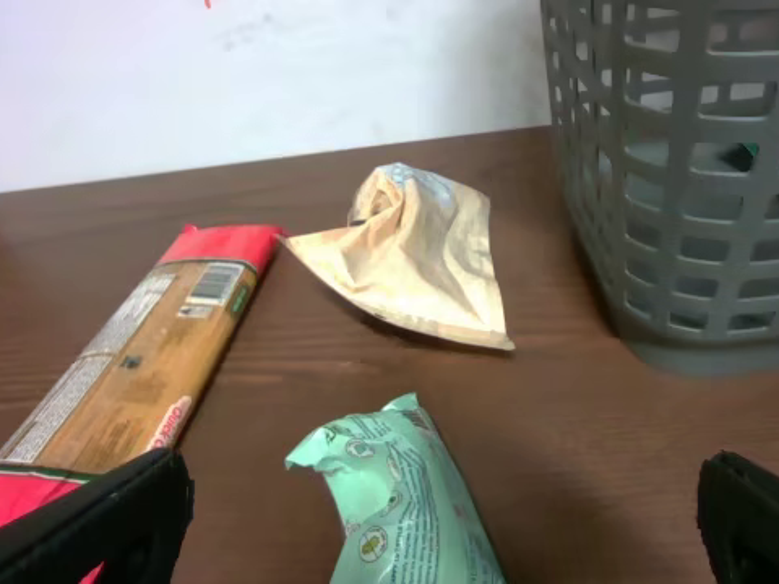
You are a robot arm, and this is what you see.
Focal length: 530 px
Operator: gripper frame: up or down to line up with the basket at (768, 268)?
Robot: Down.
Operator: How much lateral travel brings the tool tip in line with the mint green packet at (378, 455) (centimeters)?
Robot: Left by 2.7 centimeters.
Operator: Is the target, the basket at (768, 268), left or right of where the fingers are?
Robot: Right.
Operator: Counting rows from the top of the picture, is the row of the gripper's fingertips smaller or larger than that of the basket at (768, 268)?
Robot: Larger.
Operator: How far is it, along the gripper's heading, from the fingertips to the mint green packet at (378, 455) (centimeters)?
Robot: ~10.6 centimeters.
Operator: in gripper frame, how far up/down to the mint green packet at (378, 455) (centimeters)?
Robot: Down by 9.4 centimeters.
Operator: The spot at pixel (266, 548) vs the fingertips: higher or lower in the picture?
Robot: Lower.
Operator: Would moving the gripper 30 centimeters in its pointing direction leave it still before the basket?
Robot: No.
